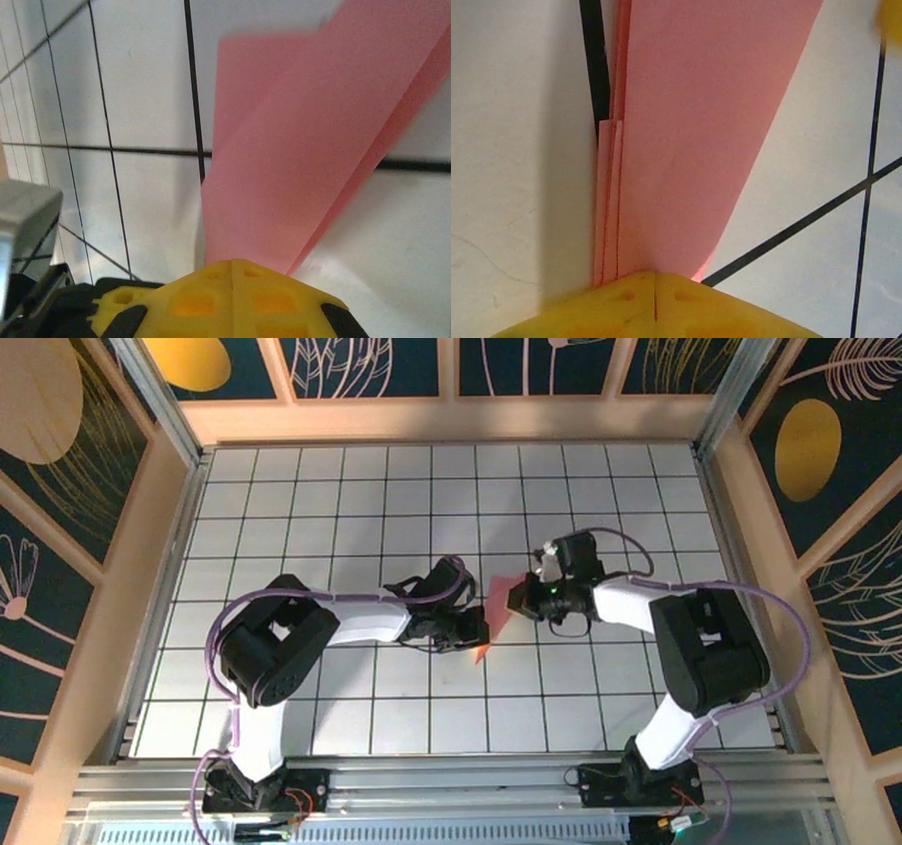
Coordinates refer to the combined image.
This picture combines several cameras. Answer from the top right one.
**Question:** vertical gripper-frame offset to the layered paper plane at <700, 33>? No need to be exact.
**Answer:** up: 5 centimeters

